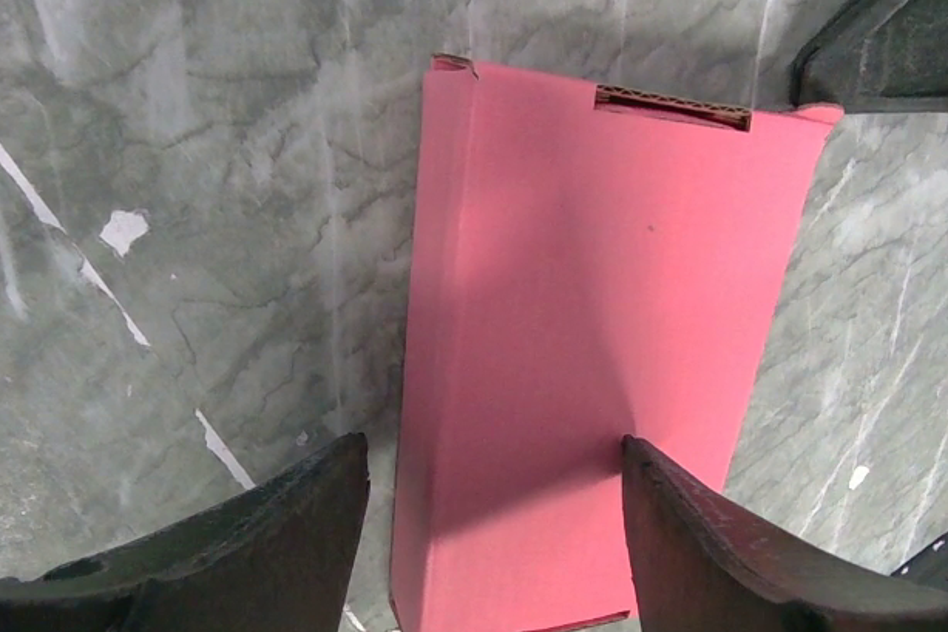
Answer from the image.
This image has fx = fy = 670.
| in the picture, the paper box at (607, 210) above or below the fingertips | above |
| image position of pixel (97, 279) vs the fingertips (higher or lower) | higher |
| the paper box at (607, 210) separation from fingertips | 5.8 cm |
